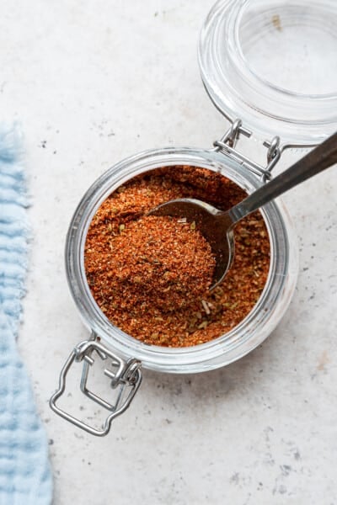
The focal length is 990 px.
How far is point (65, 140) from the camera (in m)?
0.404
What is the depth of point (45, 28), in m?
0.408
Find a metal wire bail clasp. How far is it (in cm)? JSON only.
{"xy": [115, 376], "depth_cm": 35.1}
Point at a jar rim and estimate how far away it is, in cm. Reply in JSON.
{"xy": [214, 347], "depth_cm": 36.8}
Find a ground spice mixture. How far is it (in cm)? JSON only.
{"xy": [172, 260], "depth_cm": 36.0}
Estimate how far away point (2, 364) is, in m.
0.391
